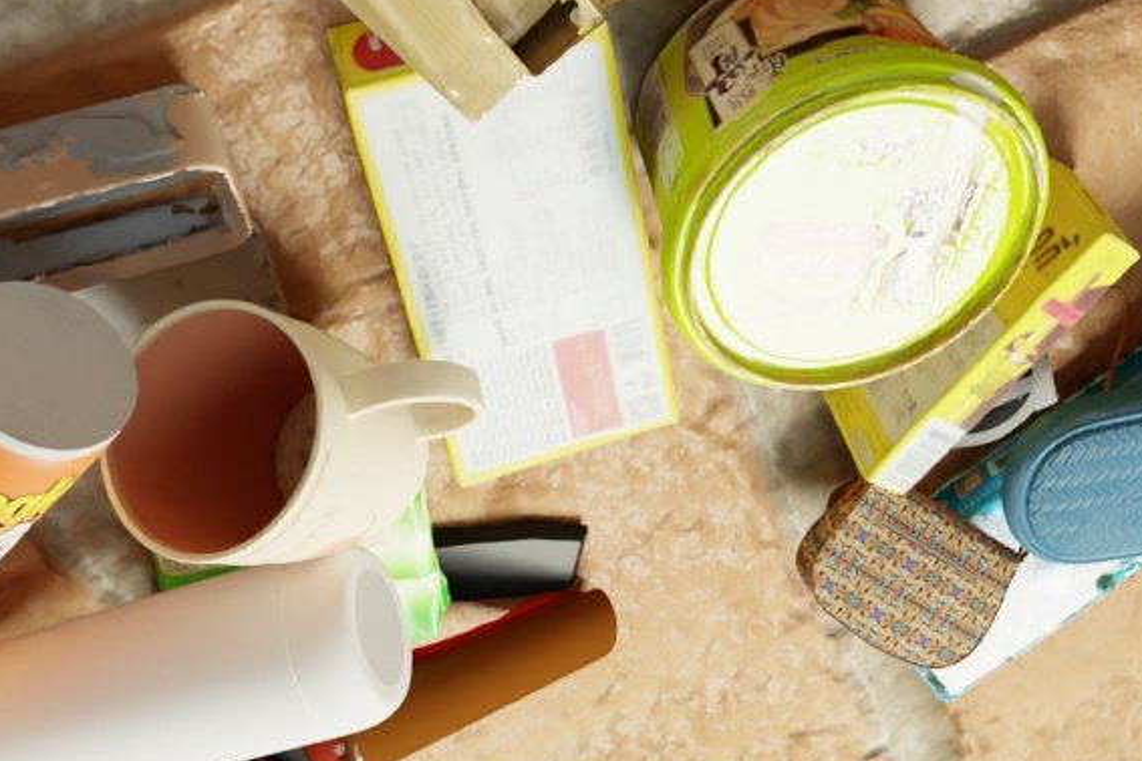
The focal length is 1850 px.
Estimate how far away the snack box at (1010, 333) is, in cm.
78.7
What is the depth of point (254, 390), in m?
0.60
